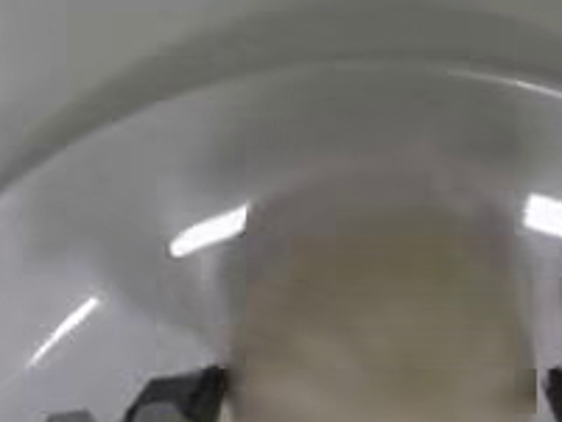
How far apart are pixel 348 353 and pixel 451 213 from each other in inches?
1.80

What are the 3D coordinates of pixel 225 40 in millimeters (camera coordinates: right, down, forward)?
(-15, -47, 253)

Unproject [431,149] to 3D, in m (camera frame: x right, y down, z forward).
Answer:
(0.039, -0.016, 0.236)

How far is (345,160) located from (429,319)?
46 mm

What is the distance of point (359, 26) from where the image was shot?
0.255 m

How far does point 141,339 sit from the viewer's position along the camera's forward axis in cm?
24.4

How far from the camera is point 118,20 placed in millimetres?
252

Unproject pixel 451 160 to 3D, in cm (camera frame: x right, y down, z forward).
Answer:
(4.5, -1.3, 23.7)

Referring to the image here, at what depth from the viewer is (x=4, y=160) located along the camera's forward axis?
0.251 meters

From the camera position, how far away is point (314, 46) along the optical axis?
255 millimetres

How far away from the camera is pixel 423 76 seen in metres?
0.227

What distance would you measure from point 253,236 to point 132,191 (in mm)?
33

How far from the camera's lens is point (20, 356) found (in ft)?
0.777

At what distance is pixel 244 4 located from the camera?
0.832 ft

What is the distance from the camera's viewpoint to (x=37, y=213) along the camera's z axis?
0.228m
